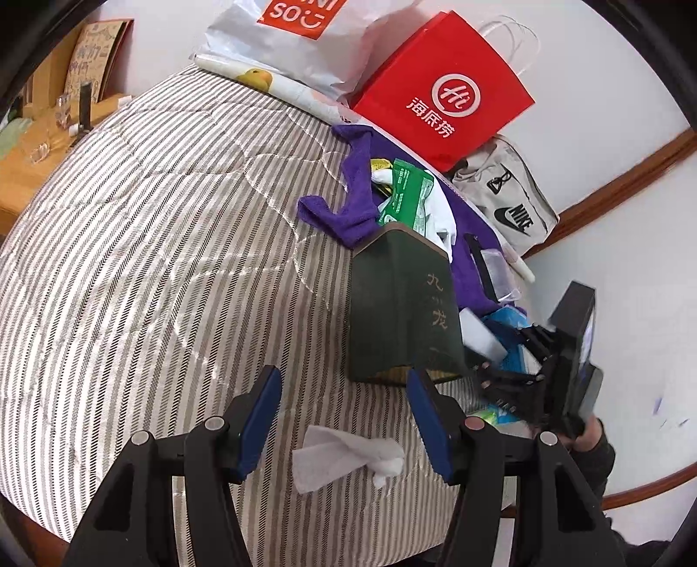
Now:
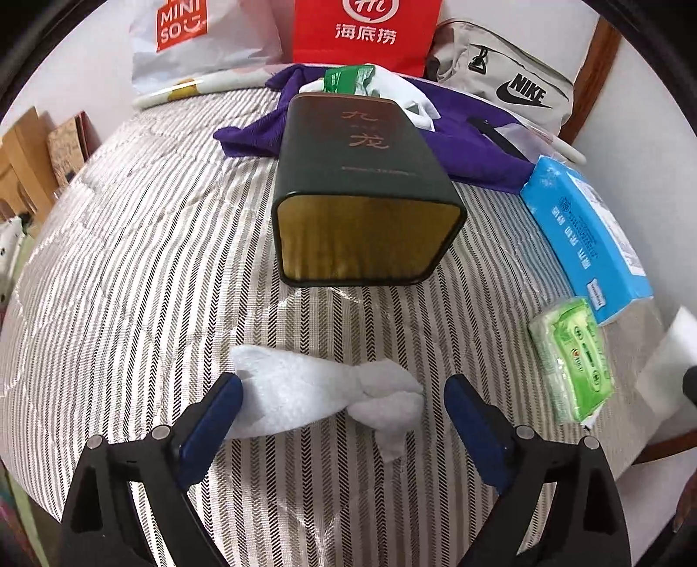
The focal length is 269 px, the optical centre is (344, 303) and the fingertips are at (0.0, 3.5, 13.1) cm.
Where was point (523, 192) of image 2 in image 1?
[481, 320]
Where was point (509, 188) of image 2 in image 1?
[474, 315]
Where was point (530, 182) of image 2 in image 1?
[489, 317]
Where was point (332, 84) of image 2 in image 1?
[399, 182]
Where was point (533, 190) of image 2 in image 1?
[487, 322]
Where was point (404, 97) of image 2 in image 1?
[441, 219]
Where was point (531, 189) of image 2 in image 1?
[487, 321]
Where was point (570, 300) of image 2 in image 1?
[487, 411]
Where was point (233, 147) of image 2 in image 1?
[313, 217]
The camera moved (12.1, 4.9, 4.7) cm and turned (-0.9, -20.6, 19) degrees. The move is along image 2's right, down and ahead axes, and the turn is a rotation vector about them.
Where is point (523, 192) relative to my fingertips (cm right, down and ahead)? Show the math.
Match in image 1: (481, 320)
Lens distortion: too large to triangulate
Estimated depth ≈ 21.1 cm
Right of the camera ≈ 18.2 cm
Down from the camera ≈ -11.3 cm
From the fingertips = (right, down, depth) − fingertips = (18.2, -11.3, 21.1) − (0.0, 3.5, 13.1) = (18.2, -14.8, 8.0) cm
If I closed now, would that point be between the fingertips? no
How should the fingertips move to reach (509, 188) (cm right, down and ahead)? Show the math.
Match in image 1: (474, 315)
Lens distortion: too large to triangulate
Estimated depth ≈ 21.4 cm
Right of the camera ≈ 16.6 cm
Down from the camera ≈ -11.6 cm
From the fingertips = (right, down, depth) − fingertips = (16.6, -11.6, 21.4) − (0.0, 3.5, 13.1) = (16.6, -15.1, 8.3) cm
If I closed now, would that point be between the fingertips? no
